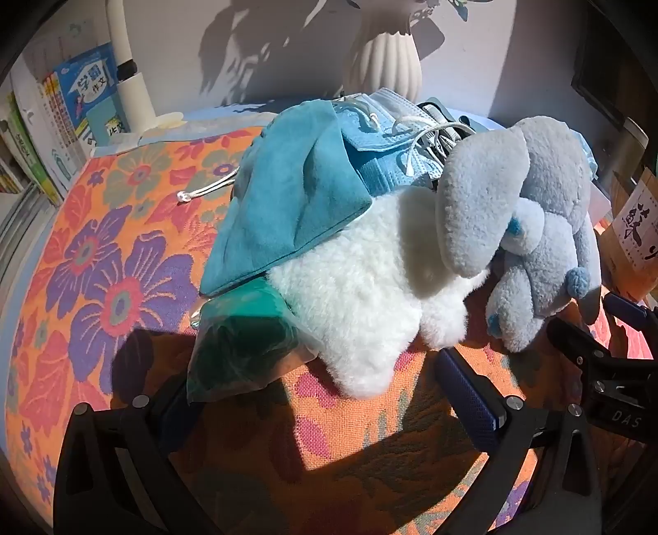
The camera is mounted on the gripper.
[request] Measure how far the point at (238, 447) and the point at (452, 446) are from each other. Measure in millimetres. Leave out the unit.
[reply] 94
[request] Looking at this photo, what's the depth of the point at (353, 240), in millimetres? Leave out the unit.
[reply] 97
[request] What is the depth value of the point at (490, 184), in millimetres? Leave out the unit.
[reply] 70
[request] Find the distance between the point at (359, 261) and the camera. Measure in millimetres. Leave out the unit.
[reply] 93
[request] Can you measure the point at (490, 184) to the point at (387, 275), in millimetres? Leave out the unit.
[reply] 51
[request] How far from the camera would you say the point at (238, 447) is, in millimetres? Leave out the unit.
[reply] 85
